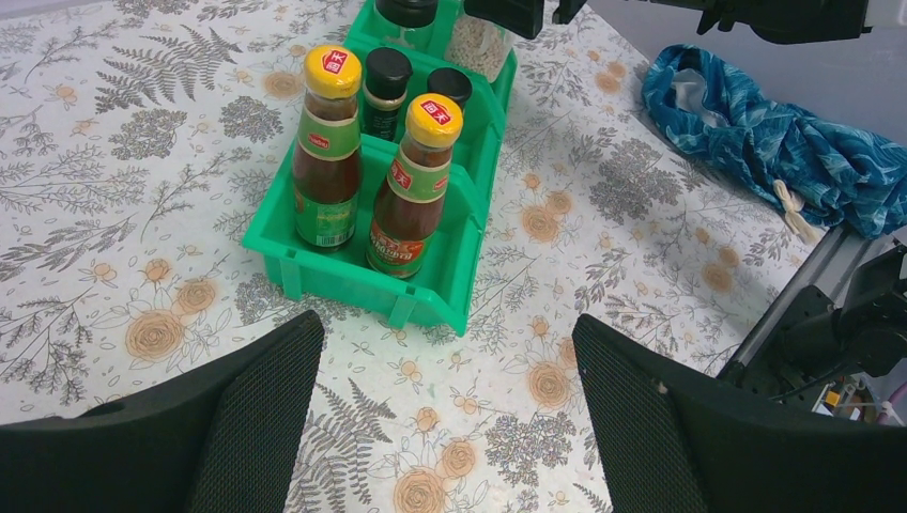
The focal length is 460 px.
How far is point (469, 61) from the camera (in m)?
0.477
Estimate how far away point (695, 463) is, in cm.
7.6
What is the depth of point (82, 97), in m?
0.425
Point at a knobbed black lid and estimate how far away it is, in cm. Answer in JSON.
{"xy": [388, 68], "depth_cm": 39.4}
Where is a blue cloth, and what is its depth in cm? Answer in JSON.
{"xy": [764, 139], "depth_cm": 59.9}
